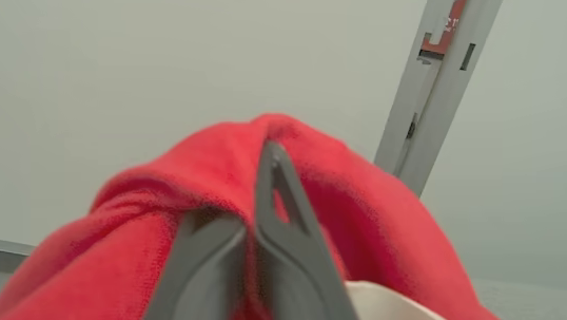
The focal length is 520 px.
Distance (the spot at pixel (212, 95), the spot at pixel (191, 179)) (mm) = 583
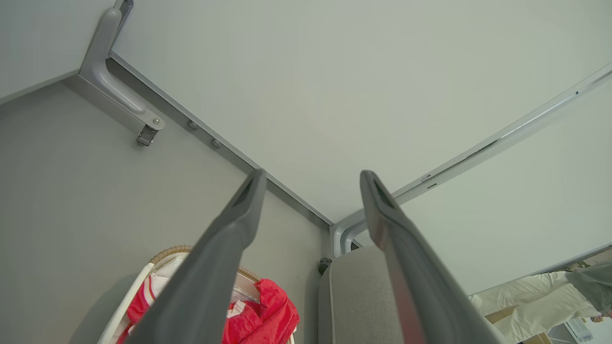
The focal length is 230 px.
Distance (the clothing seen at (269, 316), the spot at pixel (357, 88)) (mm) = 619
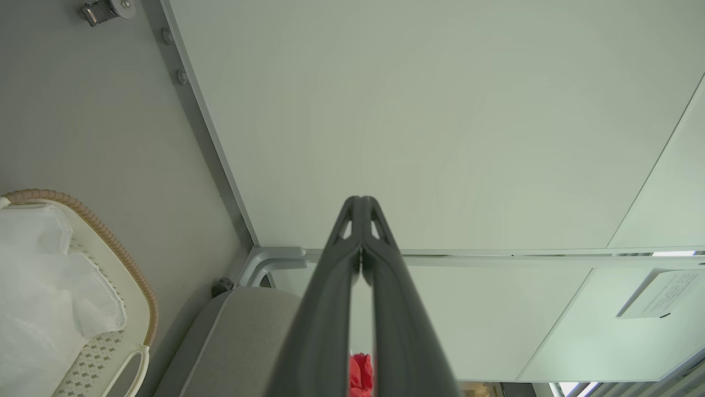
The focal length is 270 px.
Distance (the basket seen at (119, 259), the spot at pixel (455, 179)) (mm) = 707
